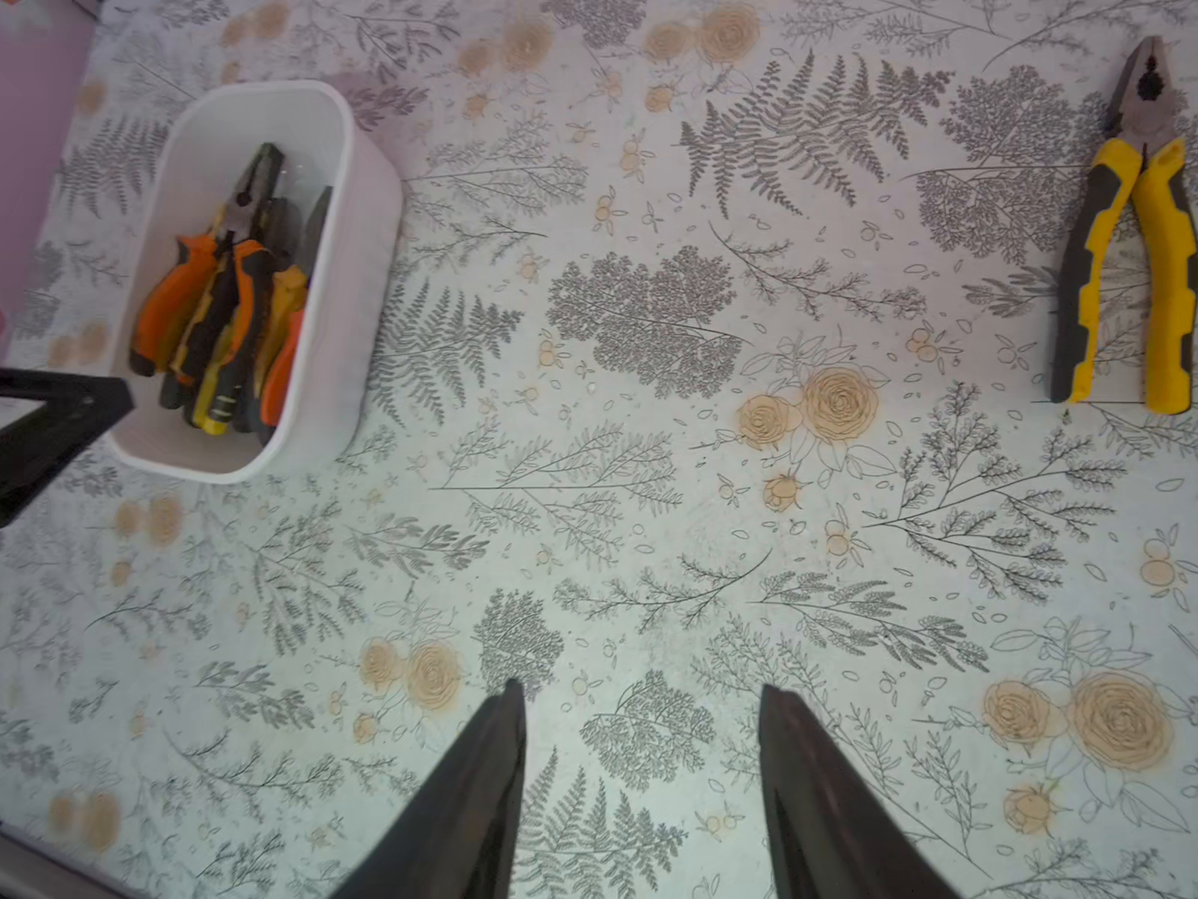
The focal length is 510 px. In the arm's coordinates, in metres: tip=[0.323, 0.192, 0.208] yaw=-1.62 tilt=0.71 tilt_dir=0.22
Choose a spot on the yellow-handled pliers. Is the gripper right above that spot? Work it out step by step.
Yellow-handled pliers: at (1138, 163)
Going straight down, the gripper lands at: (717, 618)
Error right in the picture ≈ 0.209 m
Error up in the picture ≈ 0.203 m
Picture right, in the arm's axes = (cos(yaw), sin(yaw)) = (cos(-1.62), sin(-1.62)) = (-0.049, -0.999)
Picture up, in the arm's axes = (-sin(yaw), cos(yaw)) = (0.999, -0.049)
Move = error right * picture right + error up * picture up = 0.209 * (-0.049, -0.999) + 0.203 * (0.999, -0.049) = (0.193, -0.219) m
New position = tip + move = (0.323, 0.192) + (0.193, -0.219) = (0.516, -0.027) m
Length of the move = sqrt(0.193^2 + (-0.219)^2) = 0.292 m
Lined up (within 0.02 m)? 0.292 >= 0.02, so no
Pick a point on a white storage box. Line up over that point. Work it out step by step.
White storage box: at (294, 114)
Going straight down, the gripper lands at: (717, 618)
Error right in the picture ≈ -0.279 m
Error up in the picture ≈ 0.311 m
Picture right, in the arm's axes = (cos(yaw), sin(yaw)) = (cos(-1.62), sin(-1.62)) = (-0.049, -0.999)
Picture up, in the arm's axes = (-sin(yaw), cos(yaw)) = (0.999, -0.049)
Move = error right * picture right + error up * picture up = -0.279 * (-0.049, -0.999) + 0.311 * (0.999, -0.049) = (0.324, 0.263) m
New position = tip + move = (0.323, 0.192) + (0.324, 0.263) = (0.647, 0.455) m
Length of the move = sqrt(0.324^2 + 0.263^2) = 0.417 m
Already lined up (within 0.02 m)? 0.417 >= 0.02, so no
